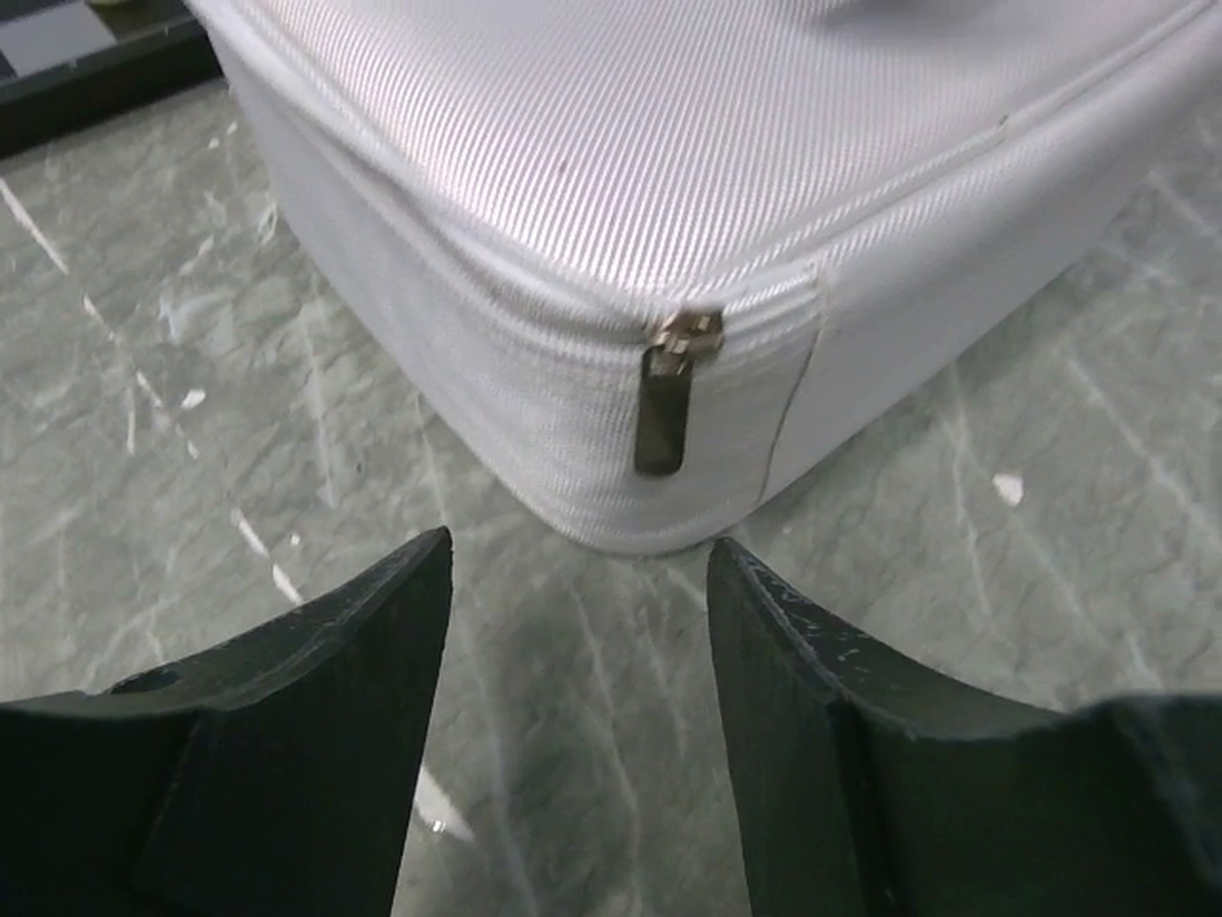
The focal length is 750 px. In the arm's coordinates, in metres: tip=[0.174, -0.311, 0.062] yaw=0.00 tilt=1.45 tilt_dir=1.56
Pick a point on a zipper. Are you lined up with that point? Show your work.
Zipper: at (690, 339)
Going straight down, the gripper lands at: (574, 637)
Error right in the image ≈ 0.017 m
Error up in the image ≈ 0.020 m
Image right, in the arm's axes = (cos(yaw), sin(yaw)) = (cos(0.00), sin(0.00)) = (1.000, 0.000)
Image up, in the arm's axes = (-sin(yaw), cos(yaw)) = (0.000, 1.000)
Move = error right · image right + error up · image up = 0.017 · (1.000, 0.000) + 0.020 · (0.000, 1.000) = (0.017, 0.020) m
Goal = tip + move = (0.174, -0.311) + (0.017, 0.020) = (0.191, -0.291) m
Distance to move = √(0.017² + 0.020²) = 0.026 m
Lined up (within 0.02 m)? 0.026 ≥ 0.02, so no
